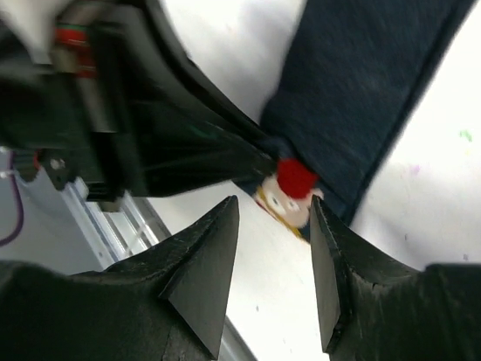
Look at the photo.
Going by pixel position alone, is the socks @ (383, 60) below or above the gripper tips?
above

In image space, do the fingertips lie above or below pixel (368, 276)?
above

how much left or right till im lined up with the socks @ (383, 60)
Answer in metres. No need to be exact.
0.06 m to the right

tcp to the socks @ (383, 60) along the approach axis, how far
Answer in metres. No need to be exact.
0.08 m

